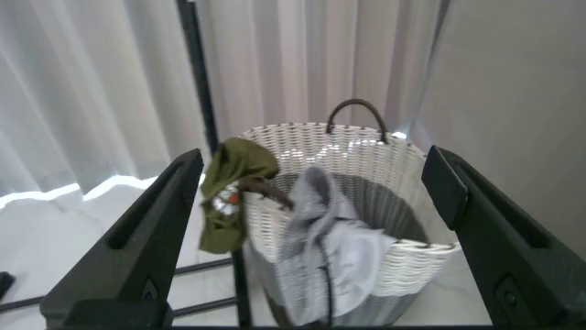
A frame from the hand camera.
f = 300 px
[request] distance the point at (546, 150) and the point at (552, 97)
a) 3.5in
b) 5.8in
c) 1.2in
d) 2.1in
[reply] b) 5.8in
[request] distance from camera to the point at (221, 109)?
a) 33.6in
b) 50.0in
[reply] b) 50.0in
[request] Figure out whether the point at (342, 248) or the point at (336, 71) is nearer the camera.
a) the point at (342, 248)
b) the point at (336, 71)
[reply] a) the point at (342, 248)
